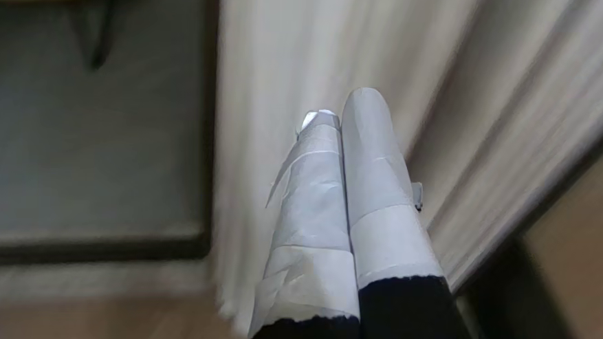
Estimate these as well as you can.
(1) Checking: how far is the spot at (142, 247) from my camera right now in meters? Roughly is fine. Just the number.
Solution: 1.3
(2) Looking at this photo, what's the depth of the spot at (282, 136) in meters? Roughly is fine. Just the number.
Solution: 0.6
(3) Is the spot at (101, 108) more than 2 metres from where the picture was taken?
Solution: no
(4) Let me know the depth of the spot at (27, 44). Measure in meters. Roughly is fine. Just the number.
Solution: 1.8
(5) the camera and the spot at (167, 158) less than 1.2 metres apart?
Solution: no
